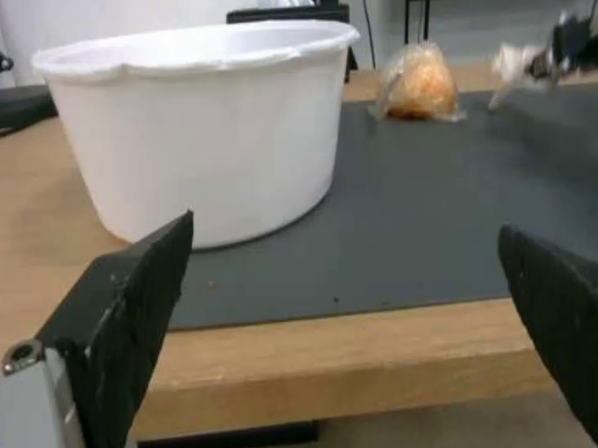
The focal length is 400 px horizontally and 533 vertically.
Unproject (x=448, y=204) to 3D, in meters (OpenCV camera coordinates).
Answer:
(0.112, -0.011, 0.291)

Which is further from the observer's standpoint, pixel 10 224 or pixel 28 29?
pixel 28 29

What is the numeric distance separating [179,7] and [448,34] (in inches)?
103.27

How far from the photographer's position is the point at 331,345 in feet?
0.661

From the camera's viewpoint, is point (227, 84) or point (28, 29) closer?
point (227, 84)

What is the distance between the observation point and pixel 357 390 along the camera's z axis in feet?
0.646

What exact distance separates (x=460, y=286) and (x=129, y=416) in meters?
0.183

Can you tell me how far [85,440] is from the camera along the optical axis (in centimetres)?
8.0

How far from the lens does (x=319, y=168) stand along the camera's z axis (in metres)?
0.289

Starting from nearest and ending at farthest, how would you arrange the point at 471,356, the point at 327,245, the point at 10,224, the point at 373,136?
the point at 471,356
the point at 327,245
the point at 10,224
the point at 373,136

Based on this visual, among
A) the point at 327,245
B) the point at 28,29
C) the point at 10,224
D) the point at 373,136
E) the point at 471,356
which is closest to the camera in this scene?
the point at 471,356

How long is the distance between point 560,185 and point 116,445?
0.331 metres

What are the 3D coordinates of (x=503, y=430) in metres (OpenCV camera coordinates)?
(0.591, 0.448, 1.100)

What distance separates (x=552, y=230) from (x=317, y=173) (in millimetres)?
161

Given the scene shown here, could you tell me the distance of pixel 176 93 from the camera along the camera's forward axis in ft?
0.702

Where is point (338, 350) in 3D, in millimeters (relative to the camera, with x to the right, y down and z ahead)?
(20, 48, 199)

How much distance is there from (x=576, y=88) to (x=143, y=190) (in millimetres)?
553

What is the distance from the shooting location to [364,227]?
0.911 feet

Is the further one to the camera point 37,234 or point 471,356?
point 37,234

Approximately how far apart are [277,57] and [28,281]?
0.199 metres

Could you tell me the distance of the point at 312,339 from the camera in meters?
0.205

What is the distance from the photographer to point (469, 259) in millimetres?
235

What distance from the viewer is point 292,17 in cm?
64.0
